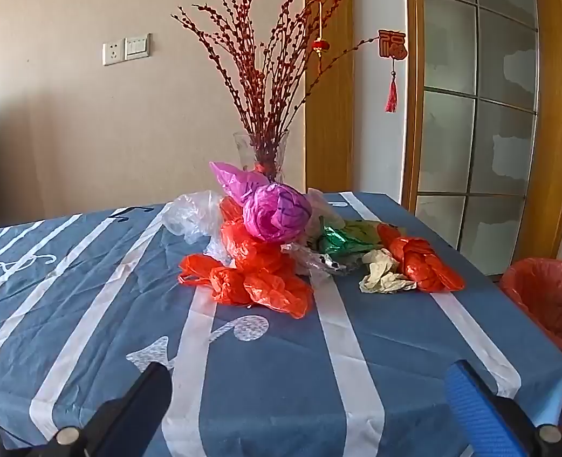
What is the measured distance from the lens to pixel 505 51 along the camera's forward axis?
4.036 ft

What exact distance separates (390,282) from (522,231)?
176.1 centimetres

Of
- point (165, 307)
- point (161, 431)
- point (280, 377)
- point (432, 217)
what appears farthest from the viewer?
point (432, 217)

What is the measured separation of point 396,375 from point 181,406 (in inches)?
6.57

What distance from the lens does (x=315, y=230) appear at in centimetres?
39.2

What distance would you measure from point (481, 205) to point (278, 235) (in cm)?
158.5

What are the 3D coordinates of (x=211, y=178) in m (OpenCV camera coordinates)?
(-0.235, -0.171, 1.105)

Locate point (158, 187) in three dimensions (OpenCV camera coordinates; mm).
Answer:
(-425, -150, 1094)

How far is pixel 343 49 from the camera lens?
0.963 m

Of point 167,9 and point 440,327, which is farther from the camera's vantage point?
point 167,9

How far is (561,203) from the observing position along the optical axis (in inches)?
48.41

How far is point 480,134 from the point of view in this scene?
4.578ft

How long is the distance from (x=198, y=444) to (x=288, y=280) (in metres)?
0.187

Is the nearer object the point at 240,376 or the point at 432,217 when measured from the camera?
the point at 240,376

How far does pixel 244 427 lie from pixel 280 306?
0.119 m

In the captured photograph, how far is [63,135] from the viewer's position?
0.984 metres

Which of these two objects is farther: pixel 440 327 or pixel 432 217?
pixel 432 217

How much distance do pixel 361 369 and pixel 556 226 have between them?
1.708 m

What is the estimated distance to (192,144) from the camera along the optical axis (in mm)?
1058

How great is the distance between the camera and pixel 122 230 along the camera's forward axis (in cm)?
57.7

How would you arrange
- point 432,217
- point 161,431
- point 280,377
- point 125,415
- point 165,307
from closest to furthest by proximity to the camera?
point 125,415, point 161,431, point 280,377, point 165,307, point 432,217

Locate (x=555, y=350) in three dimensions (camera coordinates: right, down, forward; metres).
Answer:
(0.268, 0.110, 0.225)

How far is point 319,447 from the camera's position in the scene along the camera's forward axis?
19.8cm
